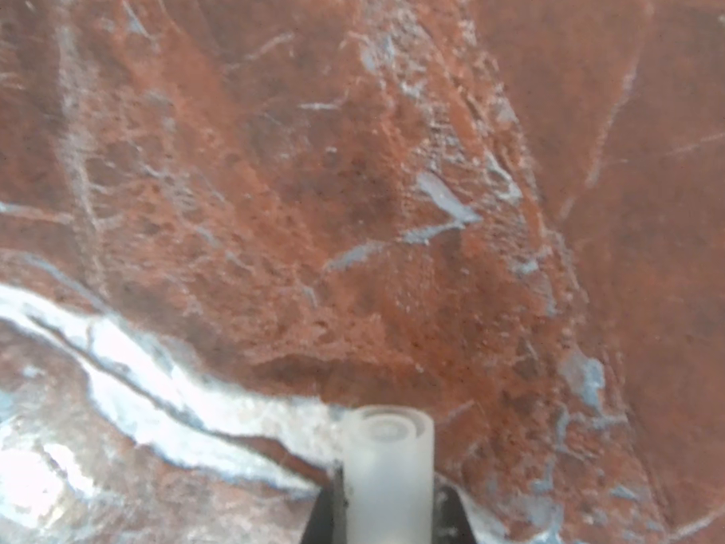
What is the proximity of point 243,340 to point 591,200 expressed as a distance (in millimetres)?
67

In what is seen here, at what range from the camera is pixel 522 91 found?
9.1cm

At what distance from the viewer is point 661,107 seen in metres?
0.090

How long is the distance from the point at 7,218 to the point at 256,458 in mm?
59

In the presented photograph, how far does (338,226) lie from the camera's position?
0.096m

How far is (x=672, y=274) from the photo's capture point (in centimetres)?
9.5

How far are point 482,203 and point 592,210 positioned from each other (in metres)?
0.020

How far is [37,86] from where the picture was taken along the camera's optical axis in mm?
93

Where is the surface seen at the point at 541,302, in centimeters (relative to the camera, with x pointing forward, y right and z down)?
(9.7, 3.3, 0.5)

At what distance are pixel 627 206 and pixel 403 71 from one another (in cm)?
4.6

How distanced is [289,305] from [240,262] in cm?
1.1

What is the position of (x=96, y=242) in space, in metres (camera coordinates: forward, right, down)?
(0.097, -0.047, -0.005)

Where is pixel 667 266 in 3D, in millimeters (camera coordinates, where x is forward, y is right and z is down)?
(95, 56, -1)

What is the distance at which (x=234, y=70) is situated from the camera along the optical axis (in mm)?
92

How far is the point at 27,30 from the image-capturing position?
3.60 inches

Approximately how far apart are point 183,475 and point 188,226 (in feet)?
0.140

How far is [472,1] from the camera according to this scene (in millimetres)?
88

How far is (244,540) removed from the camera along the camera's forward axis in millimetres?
106
